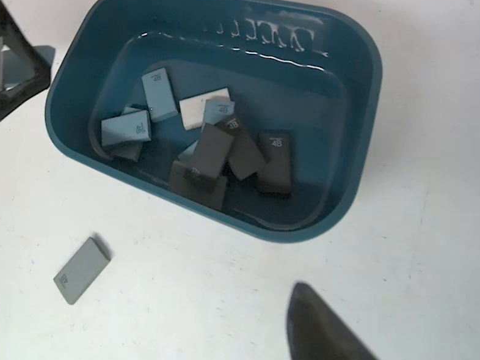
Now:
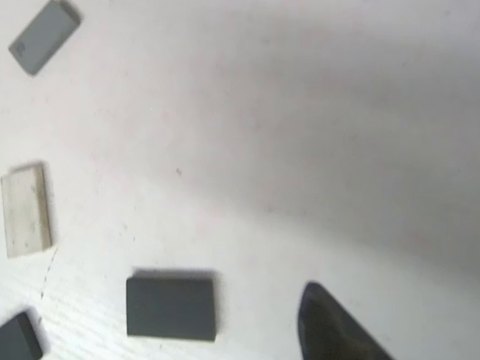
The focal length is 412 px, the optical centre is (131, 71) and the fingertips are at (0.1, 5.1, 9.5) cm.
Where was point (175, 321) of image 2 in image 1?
out of view
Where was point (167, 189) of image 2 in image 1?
out of view
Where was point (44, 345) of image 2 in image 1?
out of view
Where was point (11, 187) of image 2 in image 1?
out of view
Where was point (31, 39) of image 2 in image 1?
[72, 273]
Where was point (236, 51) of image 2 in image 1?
[232, 297]
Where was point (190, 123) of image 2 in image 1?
out of view
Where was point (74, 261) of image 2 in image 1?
out of view
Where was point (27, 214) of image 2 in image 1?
out of view
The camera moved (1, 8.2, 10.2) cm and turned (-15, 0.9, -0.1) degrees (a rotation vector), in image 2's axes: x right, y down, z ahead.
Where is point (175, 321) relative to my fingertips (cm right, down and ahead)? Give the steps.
Match in image 1: out of view, so can't triangulate
Estimated depth ≈ 20.4 cm
Right of the camera ≈ 2.2 cm
Down from the camera ≈ 11.6 cm
From the fingertips = (right, down, depth) - fingertips = (2.2, 11.6, 20.4) - (0.1, 5.1, 9.5) = (2.1, 6.5, 10.9) cm
Between the fingers? no
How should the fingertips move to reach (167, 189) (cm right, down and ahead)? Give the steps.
Match in image 1: out of view, so can't triangulate
Estimated depth ≈ 22.8 cm
Right of the camera ≈ 2.0 cm
Down from the camera ≈ 6.1 cm
From the fingertips = (right, down, depth) - fingertips = (2.0, 6.1, 22.8) - (0.1, 5.1, 9.5) = (1.9, 1.0, 13.3) cm
Between the fingers? no
